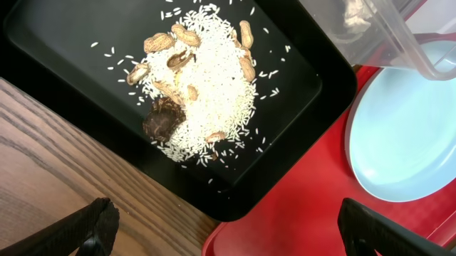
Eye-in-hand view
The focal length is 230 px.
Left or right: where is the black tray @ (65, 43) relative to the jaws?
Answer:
Left.
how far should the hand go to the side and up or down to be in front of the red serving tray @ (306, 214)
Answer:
Right: 97 millimeters / down: 149 millimeters.
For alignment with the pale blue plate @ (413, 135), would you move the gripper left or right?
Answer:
Right.
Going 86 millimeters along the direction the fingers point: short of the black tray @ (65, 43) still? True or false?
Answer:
True.
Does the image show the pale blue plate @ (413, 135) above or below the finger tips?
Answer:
Above.
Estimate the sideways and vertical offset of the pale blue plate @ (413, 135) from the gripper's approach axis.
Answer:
Right: 226 millimeters / down: 58 millimeters.
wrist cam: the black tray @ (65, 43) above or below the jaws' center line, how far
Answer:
Up: 52 millimeters.
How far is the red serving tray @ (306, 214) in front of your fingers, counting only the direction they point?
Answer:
Roughly 139 millimeters.
